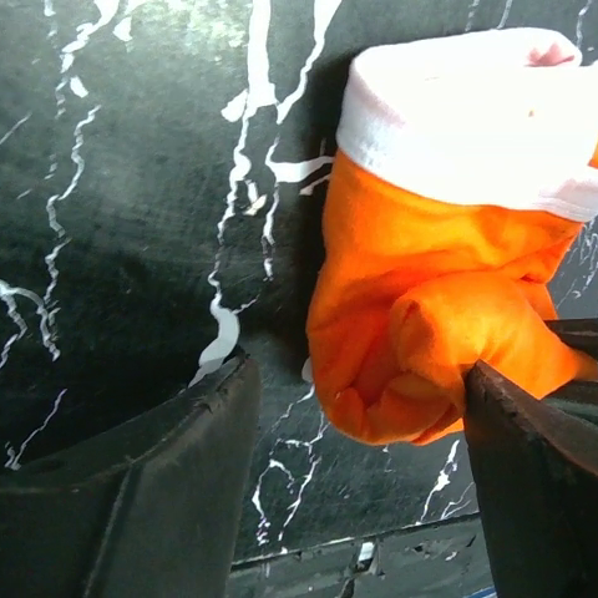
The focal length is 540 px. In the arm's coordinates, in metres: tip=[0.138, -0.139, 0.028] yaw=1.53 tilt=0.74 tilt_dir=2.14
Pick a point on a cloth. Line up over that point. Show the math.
Cloth: pixel (486, 125)
Where the gripper would land: (356, 368)
Error right in the image ≈ 0.035 m
Error up in the image ≈ 0.063 m
Image right, in the arm's axes = (cos(yaw), sin(yaw)) = (cos(1.53), sin(1.53)) = (0.041, 0.999)
Image up, in the arm's axes = (-sin(yaw), cos(yaw)) = (-0.999, 0.041)
Move = error right · image right + error up · image up = 0.035 · (0.041, 0.999) + 0.063 · (-0.999, 0.041) = (-0.062, 0.038) m
Goal = tip + move = (0.138, -0.139) + (-0.062, 0.038) = (0.076, -0.101) m
Distance to move = √((-0.062)² + 0.038²) = 0.073 m
Lined up already (within 0.02 m)? 0.073 ≥ 0.02, so no
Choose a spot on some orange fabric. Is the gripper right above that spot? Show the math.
Orange fabric: pixel (431, 299)
Where the gripper would land: (356, 368)
Error right in the image ≈ 0.012 m
Error up in the image ≈ 0.025 m
Image right, in the arm's axes = (cos(yaw), sin(yaw)) = (cos(1.53), sin(1.53)) = (0.041, 0.999)
Image up, in the arm's axes = (-sin(yaw), cos(yaw)) = (-0.999, 0.041)
Move = error right · image right + error up · image up = 0.012 · (0.041, 0.999) + 0.025 · (-0.999, 0.041) = (-0.024, 0.013) m
Goal = tip + move = (0.138, -0.139) + (-0.024, 0.013) = (0.114, -0.126) m
Distance to move = √((-0.024)² + 0.013²) = 0.027 m
Lined up (within 0.02 m)? 0.027 ≥ 0.02, so no
